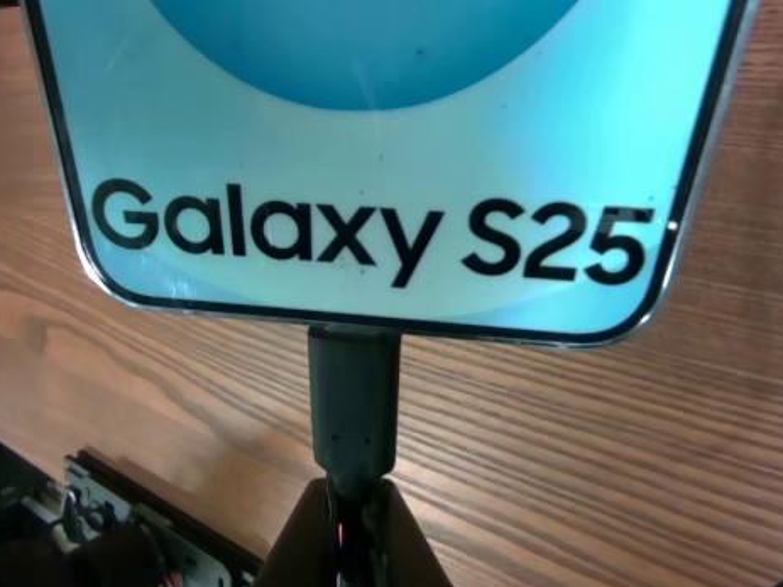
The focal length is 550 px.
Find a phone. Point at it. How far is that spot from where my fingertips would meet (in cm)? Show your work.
Where the fingertips would meet: at (352, 504), depth ≈ 9.5 cm
Phone: at (410, 166), depth ≈ 5.9 cm
Ahead = object depth − fingertip depth = 5.9 − 9.5 = -3.6 cm
Right of the fingertips ≈ 0.6 cm
Down from the fingertips ≈ -5.0 cm
Total distance = √(ahead² + right² + down²) = √((-3.6)² + 0.6² + (-5.0)²) = 6.2 cm
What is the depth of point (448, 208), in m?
0.06
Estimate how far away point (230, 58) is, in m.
0.06
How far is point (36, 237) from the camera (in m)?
0.55
